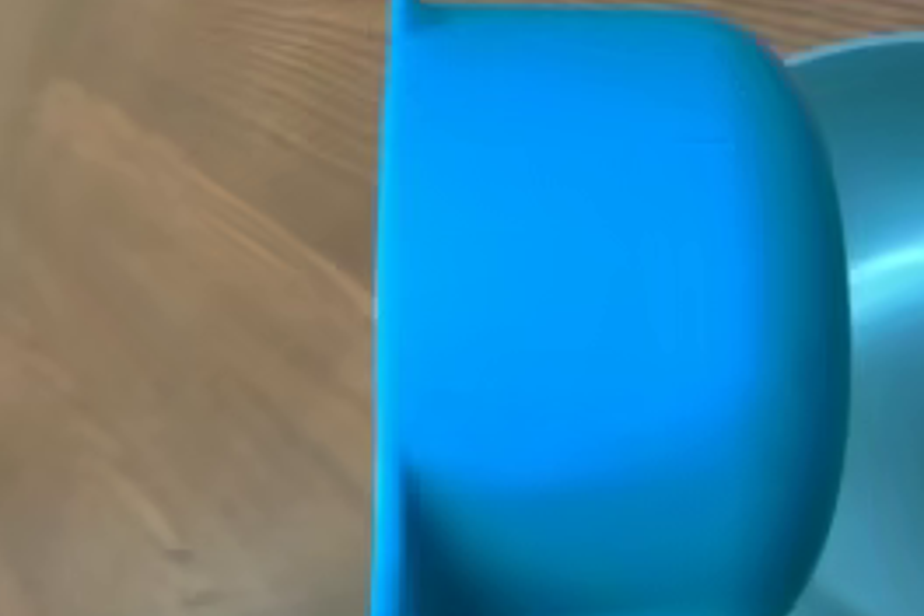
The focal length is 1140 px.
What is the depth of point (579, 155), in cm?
9.8
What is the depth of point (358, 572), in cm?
46.0
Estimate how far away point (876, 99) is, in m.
0.23
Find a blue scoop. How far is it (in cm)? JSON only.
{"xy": [610, 274], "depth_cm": 9.5}
